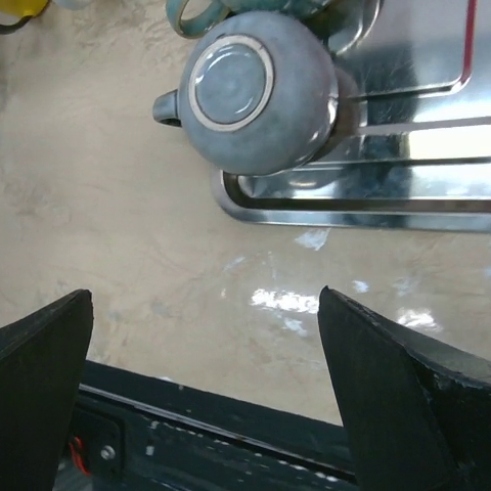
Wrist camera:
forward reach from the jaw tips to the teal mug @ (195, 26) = 0.24 meters
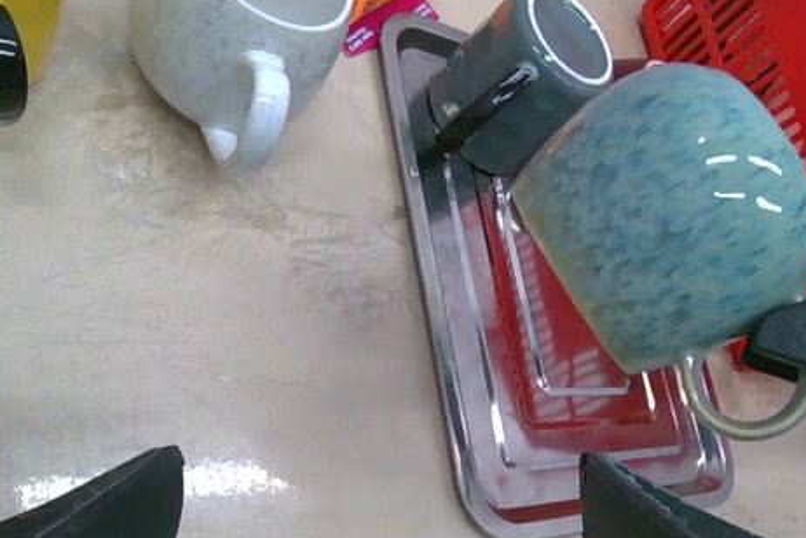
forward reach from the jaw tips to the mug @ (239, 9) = 0.21 meters
